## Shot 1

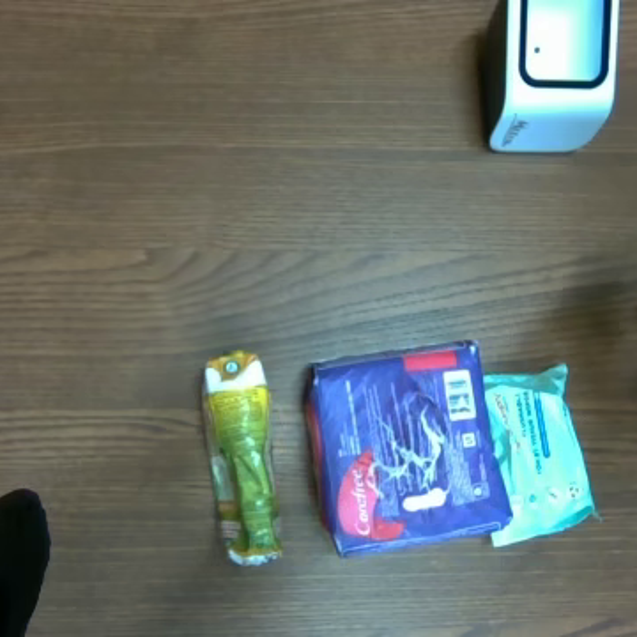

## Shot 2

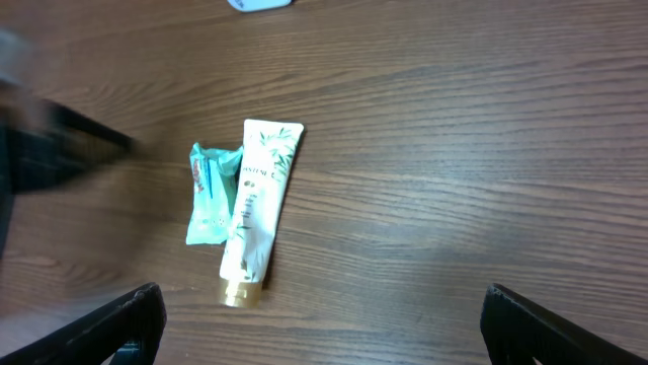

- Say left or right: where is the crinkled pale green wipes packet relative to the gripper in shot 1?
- Right.
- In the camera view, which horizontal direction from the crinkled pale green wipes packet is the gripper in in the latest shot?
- Right.
